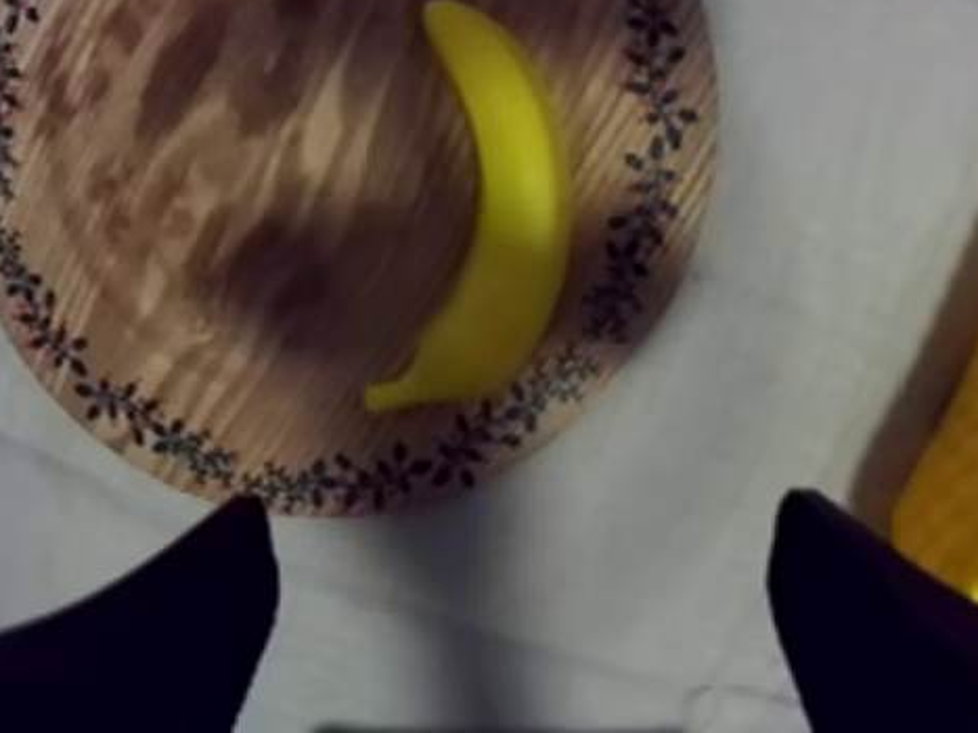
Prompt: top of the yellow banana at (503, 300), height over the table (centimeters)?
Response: 3.9

